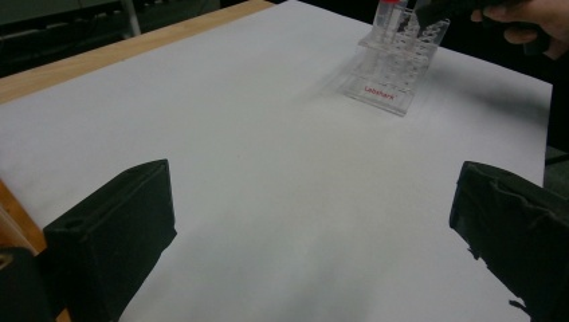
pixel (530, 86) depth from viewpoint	44.1 centimetres
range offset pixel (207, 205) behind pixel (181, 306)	5.5 centimetres
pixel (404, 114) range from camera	35.6 centimetres
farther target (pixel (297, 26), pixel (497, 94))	pixel (297, 26)
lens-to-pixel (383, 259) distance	22.1 centimetres
